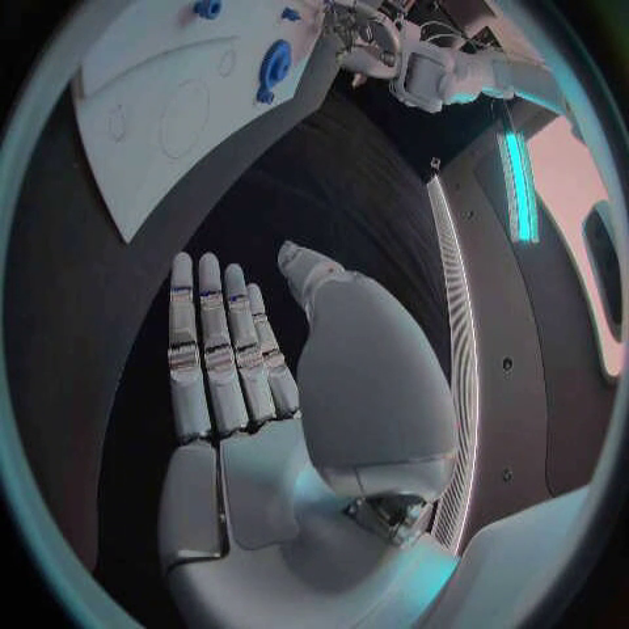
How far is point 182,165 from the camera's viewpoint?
13.5cm

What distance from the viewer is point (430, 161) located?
80.34 inches
